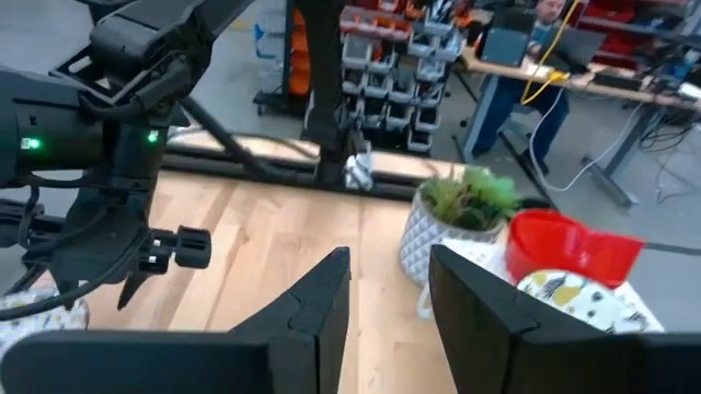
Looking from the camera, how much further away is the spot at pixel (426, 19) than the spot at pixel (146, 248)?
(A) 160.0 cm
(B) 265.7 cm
(A)
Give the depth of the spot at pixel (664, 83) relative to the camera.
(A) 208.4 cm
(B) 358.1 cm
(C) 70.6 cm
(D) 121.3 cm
(A)
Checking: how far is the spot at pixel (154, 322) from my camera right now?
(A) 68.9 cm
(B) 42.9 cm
(B)
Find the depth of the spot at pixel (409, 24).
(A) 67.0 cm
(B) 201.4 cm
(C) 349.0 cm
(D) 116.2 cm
(B)
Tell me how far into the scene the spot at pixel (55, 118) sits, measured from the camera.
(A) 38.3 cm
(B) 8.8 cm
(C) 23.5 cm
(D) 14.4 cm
(C)
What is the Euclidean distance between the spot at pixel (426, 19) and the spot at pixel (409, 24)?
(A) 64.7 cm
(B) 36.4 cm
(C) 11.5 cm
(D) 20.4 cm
(C)
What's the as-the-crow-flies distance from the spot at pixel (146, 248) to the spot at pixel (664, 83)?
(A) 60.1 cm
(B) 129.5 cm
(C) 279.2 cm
(C)
